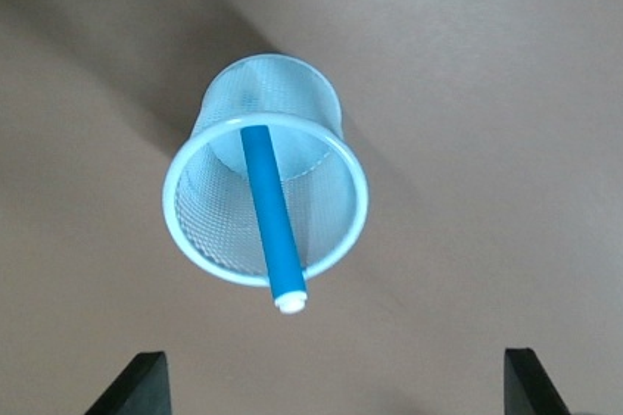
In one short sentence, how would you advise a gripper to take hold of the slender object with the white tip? It should be grasped gently near its protruding white end and drawn out along its length.
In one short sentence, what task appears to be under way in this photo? A gripper appears to be either placing a marker into a holder or preparing to remove it.
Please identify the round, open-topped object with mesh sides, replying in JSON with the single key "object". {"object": "pen holder"}
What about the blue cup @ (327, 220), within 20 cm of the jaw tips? yep
